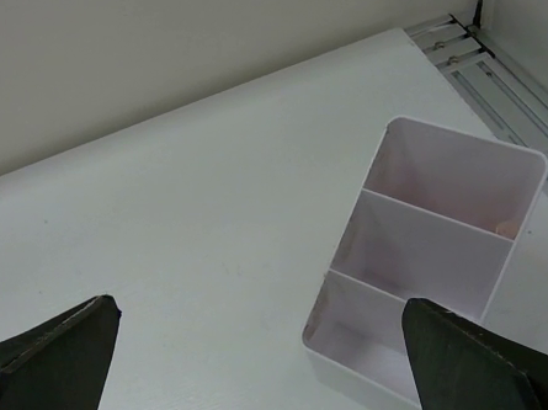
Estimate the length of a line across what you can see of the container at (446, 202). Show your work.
Real size ≈ 19.5 cm
Opposite edges: (360, 402), (474, 136)
Apparent size = sqrt((474 - 360)^2 + (402 - 136)^2) = 289 px
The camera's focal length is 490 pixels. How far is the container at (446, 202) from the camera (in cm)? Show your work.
Distance = focal length * real size / apparent size = 490 * 19.5 / 289 = 33.1 cm
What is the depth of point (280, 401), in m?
0.36
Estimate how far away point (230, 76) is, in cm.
55.0
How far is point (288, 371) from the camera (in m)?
0.37
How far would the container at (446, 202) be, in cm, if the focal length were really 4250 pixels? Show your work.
Distance = focal length * real size / apparent size = 4250 * 19.5 / 289 = 286.8 cm
